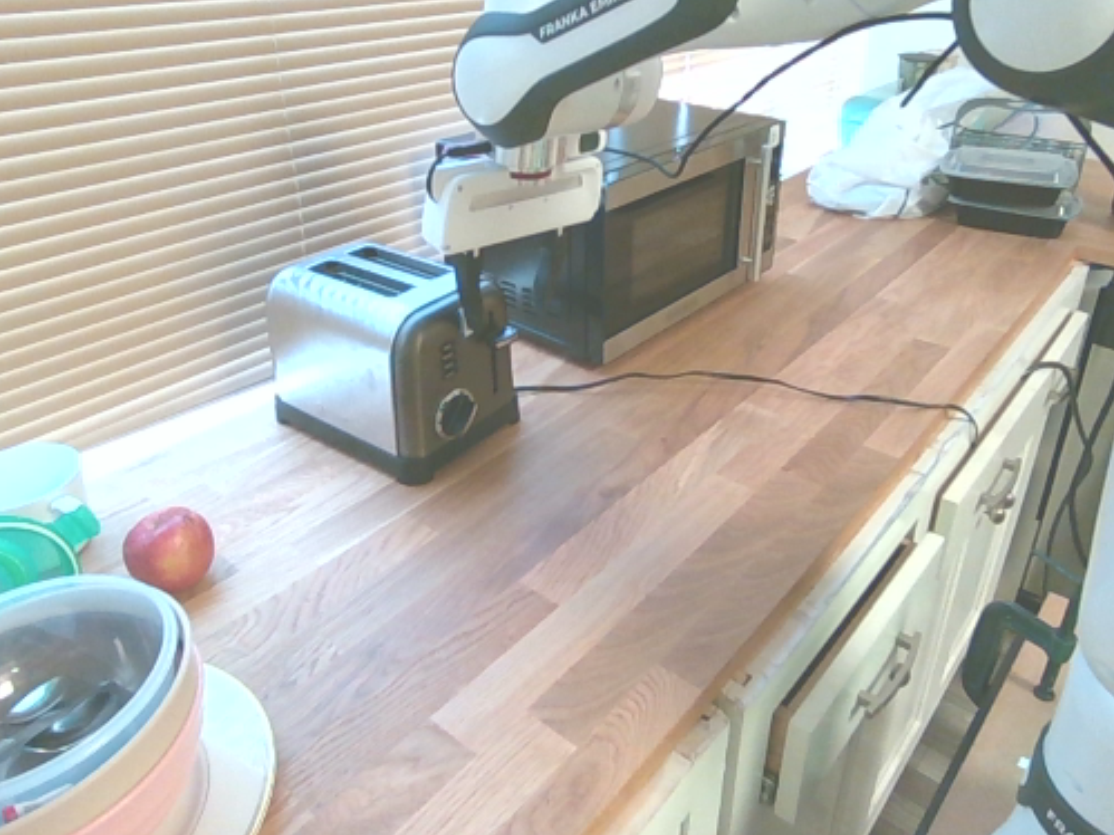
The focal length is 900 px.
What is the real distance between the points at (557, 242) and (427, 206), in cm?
16.0
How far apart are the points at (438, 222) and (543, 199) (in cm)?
11.8
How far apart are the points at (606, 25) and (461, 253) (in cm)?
31.6
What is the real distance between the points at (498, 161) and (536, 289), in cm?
17.5
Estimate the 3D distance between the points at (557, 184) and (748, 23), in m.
0.35
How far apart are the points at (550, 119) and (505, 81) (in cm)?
4.6
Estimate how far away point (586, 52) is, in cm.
61.0
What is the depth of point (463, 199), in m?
0.81
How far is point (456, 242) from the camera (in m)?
0.82
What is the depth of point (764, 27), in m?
0.56
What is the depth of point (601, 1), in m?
0.59
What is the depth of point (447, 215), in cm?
80.2
